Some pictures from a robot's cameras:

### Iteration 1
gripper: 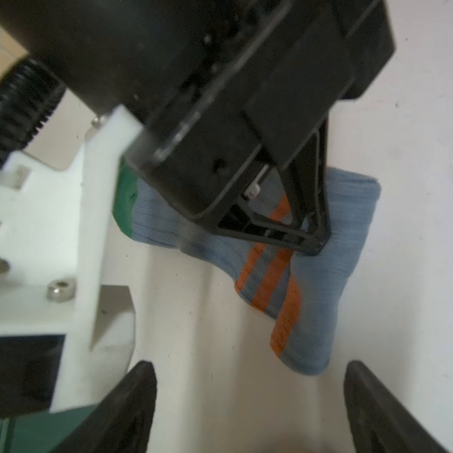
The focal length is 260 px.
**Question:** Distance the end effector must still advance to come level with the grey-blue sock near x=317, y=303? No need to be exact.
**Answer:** 4 cm


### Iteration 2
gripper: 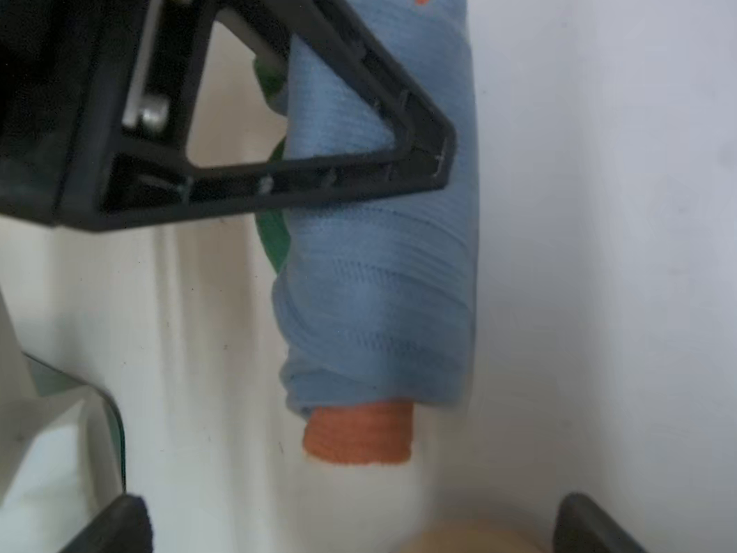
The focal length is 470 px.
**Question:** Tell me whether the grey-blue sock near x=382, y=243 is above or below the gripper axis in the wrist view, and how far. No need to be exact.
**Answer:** 5 cm up


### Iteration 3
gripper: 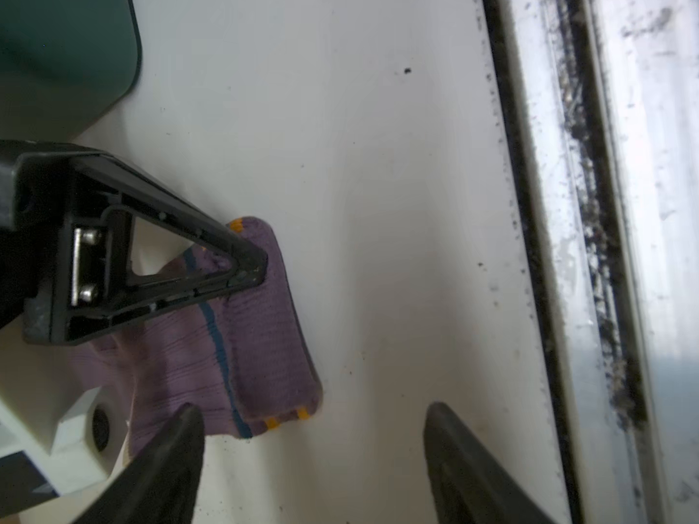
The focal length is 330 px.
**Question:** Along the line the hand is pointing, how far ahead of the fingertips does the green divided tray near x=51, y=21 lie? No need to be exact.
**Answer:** 12 cm

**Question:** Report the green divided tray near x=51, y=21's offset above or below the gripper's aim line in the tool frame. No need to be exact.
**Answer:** 10 cm up


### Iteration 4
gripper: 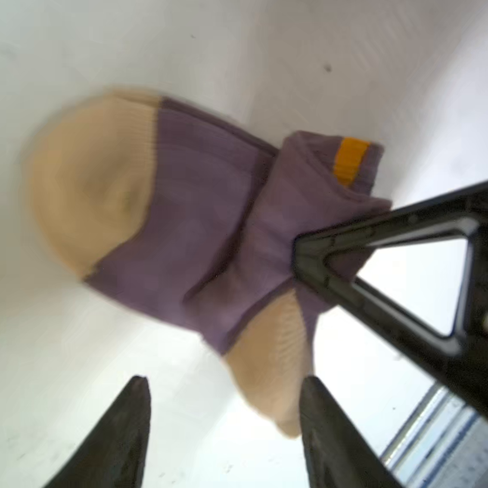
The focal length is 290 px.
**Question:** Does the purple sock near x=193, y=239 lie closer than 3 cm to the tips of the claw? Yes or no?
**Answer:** no

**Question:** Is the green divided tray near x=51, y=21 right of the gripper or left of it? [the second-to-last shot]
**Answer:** left

